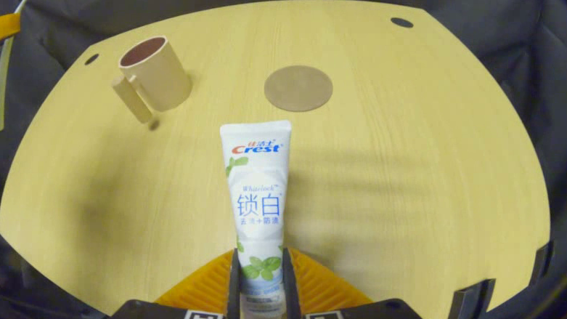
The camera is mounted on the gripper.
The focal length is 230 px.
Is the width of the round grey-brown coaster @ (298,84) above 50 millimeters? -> Yes.
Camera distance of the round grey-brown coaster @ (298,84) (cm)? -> About 29.1 centimeters.
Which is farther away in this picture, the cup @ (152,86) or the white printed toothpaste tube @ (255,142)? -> The cup.
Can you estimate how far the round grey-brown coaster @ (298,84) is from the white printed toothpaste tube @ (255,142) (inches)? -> About 7.7 inches.
